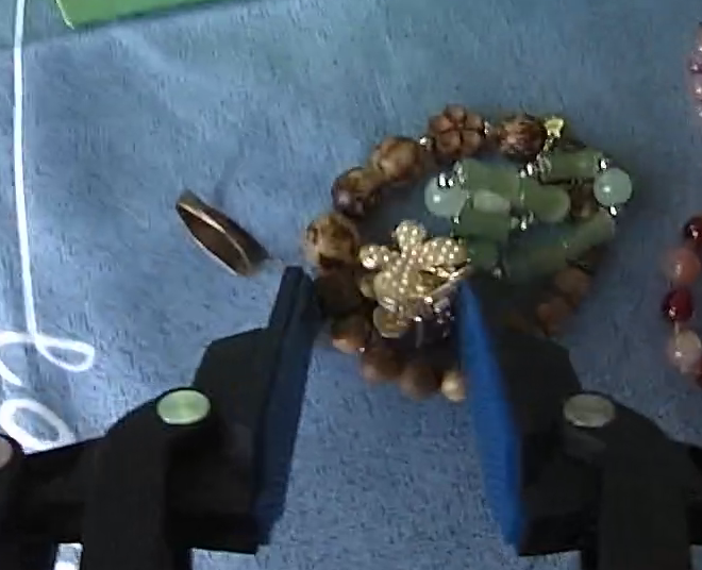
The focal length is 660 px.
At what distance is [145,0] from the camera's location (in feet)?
0.474

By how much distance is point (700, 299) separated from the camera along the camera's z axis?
0.137 metres

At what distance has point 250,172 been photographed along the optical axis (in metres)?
0.141

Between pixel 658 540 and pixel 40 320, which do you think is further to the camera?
pixel 40 320

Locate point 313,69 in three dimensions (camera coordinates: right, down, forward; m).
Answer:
(-0.009, -0.051, 0.149)

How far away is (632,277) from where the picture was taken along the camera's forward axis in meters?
0.138

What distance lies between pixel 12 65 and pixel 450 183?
0.374ft

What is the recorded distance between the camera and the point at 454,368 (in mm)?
129

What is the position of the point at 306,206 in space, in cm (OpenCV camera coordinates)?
(-0.9, -1.7, 13.9)

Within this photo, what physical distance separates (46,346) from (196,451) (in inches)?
2.58

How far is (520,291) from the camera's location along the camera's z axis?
5.20 inches

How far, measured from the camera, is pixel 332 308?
0.420 feet

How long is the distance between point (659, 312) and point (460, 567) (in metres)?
0.070

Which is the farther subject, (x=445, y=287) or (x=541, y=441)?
(x=445, y=287)

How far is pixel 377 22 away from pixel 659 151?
0.079 m

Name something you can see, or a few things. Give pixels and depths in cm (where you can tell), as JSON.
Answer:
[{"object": "gold rhinestone charm", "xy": [415, 271], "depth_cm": 12.4}, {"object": "brown wooden bead bracelet", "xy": [372, 191]}]

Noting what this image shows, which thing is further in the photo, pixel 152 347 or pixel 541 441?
pixel 152 347

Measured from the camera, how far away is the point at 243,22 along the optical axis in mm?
151
